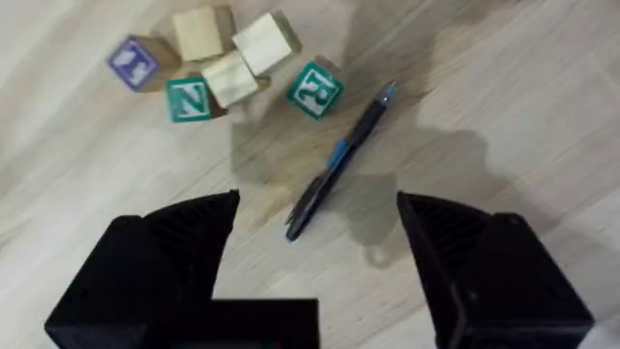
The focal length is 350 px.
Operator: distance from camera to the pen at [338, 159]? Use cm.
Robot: About 26.3 cm.
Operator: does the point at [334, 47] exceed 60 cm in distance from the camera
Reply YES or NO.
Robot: NO
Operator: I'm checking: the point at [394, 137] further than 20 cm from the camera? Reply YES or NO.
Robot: YES
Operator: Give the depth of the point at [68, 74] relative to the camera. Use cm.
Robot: Roughly 28.4 cm.
